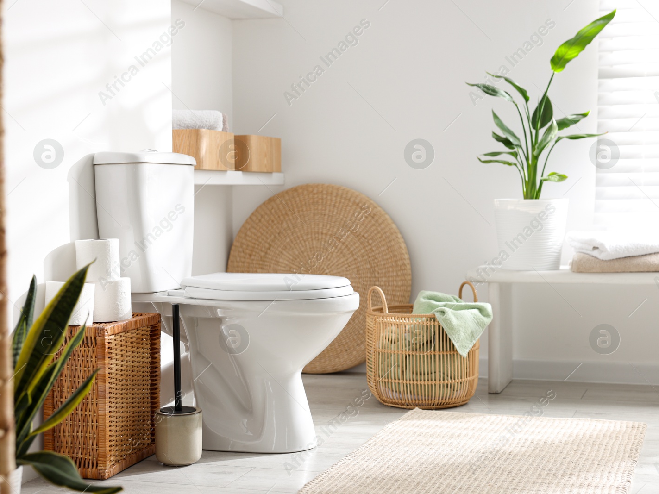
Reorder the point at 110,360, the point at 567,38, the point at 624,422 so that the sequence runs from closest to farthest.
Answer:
the point at 110,360
the point at 624,422
the point at 567,38

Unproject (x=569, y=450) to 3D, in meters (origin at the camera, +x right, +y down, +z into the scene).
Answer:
(0.60, 0.51, 1.96)

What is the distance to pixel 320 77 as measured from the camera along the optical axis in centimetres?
307

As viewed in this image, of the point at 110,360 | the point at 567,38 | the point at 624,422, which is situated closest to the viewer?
the point at 110,360

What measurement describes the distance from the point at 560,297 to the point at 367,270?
2.36ft

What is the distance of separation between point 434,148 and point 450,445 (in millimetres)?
1277

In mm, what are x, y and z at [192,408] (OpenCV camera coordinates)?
(-342, 404, 1941)

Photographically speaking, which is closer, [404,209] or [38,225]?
[38,225]

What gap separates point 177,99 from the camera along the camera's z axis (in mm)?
2742

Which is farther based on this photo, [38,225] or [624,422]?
[624,422]

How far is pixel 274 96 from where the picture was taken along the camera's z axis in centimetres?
314

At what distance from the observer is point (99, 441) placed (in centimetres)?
180

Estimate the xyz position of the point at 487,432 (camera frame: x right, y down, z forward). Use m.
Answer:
(0.43, 0.51, 2.14)

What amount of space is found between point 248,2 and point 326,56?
387mm

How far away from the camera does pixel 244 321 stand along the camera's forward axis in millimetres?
1948

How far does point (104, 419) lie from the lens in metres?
1.79

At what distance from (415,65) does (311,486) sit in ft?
5.83

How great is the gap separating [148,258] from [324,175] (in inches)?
46.2

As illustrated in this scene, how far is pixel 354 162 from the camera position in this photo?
3.05m

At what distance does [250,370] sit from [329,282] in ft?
1.00

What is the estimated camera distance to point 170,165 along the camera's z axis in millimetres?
2100

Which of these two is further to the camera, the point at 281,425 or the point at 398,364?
the point at 398,364

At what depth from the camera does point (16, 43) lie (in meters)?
1.74
